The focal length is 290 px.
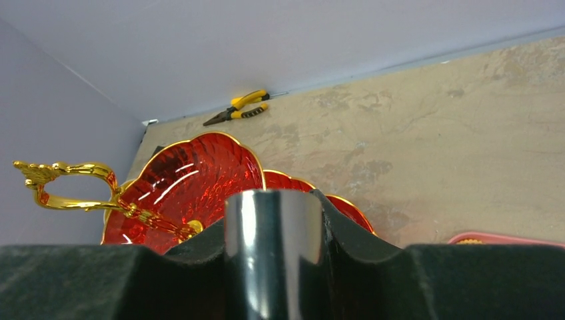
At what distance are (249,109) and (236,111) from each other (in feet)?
0.096

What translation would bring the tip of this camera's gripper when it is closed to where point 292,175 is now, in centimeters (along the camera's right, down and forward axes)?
(1.0, 0.2, 33.7)

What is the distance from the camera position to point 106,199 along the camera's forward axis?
683mm

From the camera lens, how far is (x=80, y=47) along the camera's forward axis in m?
0.594

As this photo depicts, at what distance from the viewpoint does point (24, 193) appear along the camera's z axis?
547mm

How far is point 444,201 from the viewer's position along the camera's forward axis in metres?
0.367

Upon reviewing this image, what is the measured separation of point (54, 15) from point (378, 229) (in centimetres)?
68.3

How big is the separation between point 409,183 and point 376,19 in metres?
0.268

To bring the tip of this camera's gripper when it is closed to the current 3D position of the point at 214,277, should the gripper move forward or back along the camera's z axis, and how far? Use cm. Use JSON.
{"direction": "back", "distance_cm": 9.0}

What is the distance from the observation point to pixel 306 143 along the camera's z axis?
50.7 centimetres

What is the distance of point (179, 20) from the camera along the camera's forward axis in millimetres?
511

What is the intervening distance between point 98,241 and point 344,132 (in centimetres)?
59.3

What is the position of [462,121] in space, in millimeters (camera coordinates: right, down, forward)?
(248, -62, 408)

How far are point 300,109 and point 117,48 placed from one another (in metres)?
0.394

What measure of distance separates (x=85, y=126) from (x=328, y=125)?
563mm

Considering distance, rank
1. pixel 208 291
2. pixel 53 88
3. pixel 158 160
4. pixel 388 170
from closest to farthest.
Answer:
pixel 208 291, pixel 158 160, pixel 388 170, pixel 53 88

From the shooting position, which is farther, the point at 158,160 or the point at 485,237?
the point at 485,237

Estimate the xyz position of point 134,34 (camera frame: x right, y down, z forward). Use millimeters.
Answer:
(-295, -250, 550)

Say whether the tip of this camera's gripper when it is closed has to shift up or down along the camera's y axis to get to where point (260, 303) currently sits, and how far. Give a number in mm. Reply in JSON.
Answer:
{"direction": "down", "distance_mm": 17}

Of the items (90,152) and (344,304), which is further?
(90,152)

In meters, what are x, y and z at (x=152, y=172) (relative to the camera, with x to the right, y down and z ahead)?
(-0.116, 0.006, 0.246)

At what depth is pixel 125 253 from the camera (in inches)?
1.33

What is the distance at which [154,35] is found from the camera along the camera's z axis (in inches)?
21.50

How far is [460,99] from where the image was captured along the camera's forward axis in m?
0.425

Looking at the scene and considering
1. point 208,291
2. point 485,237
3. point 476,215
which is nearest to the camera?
point 208,291

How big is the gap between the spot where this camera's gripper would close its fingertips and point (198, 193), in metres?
0.103

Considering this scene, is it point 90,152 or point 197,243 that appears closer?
point 197,243
